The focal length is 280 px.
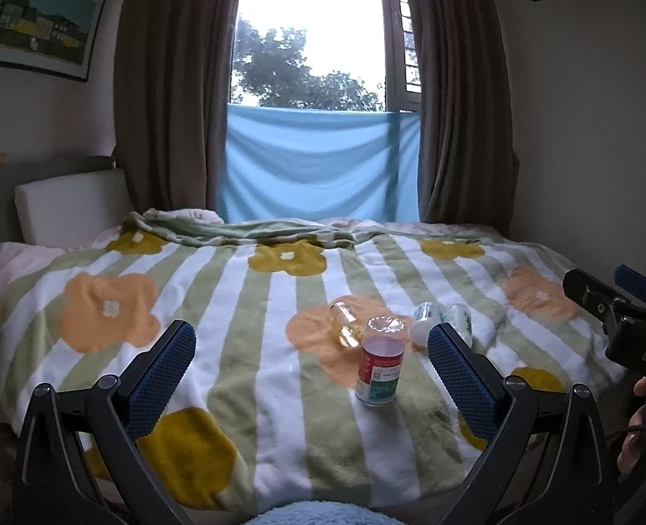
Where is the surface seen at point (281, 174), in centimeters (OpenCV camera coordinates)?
(-20.7, -44.7, 135.7)

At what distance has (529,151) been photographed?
1.096 meters

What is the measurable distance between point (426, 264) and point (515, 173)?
1007mm

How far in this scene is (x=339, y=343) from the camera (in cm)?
51.0

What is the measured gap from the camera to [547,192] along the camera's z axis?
1018mm

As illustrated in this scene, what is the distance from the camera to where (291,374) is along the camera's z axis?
421mm

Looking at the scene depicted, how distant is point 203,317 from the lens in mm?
559

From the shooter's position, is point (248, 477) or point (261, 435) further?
point (261, 435)

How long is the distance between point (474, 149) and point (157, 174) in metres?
1.619

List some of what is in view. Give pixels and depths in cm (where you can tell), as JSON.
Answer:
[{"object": "clear glass", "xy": [343, 324]}, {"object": "blanket", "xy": [232, 356], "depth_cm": 45.9}]

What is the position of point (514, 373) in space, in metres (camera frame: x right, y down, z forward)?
(0.347, 0.206, 0.387)

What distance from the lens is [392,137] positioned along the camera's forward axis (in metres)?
1.386

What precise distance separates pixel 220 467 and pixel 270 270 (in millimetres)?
582

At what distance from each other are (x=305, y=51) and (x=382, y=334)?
4.831 feet

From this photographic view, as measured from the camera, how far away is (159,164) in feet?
3.496

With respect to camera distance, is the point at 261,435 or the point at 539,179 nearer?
the point at 261,435

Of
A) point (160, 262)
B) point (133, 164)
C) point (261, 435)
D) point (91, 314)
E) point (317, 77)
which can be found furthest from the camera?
point (317, 77)

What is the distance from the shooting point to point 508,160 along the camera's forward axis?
48.20 inches
